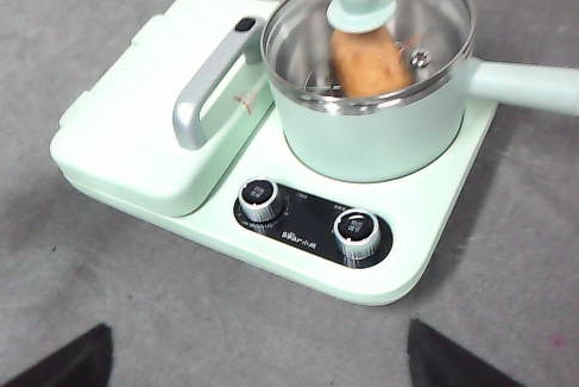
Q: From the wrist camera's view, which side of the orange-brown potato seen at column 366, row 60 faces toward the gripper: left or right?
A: left
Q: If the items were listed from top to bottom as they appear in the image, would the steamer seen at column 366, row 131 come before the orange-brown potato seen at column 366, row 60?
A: no
